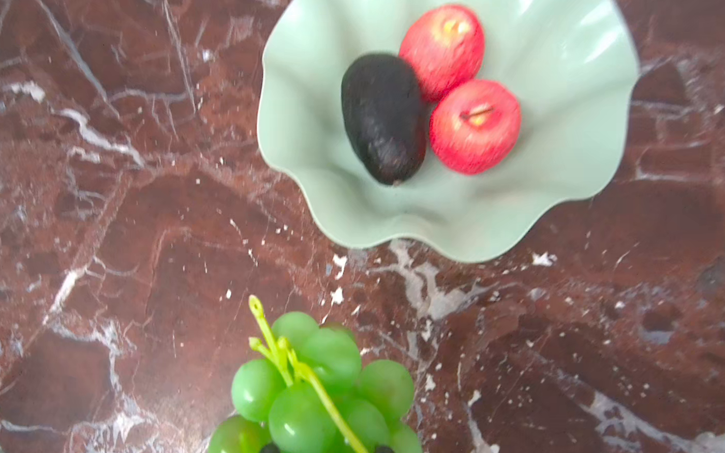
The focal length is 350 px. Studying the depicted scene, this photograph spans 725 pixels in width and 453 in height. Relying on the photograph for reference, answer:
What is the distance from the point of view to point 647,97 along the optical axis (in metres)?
0.296

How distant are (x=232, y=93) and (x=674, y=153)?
344 mm

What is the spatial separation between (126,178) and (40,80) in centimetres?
16.1

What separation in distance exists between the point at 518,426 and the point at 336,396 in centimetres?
17.4

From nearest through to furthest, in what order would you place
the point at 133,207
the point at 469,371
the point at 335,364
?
the point at 335,364 < the point at 469,371 < the point at 133,207

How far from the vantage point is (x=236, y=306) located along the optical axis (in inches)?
9.86

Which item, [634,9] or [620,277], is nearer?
[620,277]

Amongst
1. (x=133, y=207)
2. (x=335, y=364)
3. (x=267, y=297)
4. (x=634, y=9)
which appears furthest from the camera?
(x=634, y=9)

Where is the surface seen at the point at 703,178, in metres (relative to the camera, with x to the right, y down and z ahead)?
(0.231, -0.028, 0.272)

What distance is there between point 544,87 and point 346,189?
0.152m

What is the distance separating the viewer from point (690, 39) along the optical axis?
31.1 centimetres

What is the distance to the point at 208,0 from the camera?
0.356 m

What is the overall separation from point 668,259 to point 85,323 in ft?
1.388

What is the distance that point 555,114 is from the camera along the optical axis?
253 mm

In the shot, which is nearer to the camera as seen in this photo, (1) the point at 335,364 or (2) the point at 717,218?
(1) the point at 335,364

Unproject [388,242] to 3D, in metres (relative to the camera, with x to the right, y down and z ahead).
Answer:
(0.018, 0.013, 0.264)

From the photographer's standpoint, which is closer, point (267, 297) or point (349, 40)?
point (267, 297)

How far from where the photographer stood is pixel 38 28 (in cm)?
35.9

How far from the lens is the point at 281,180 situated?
0.936ft

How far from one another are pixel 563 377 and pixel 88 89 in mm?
461

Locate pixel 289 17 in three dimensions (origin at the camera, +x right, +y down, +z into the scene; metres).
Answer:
(-0.054, -0.137, 0.257)

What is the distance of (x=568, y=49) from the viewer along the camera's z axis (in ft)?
0.845

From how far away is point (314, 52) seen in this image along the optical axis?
0.889 ft
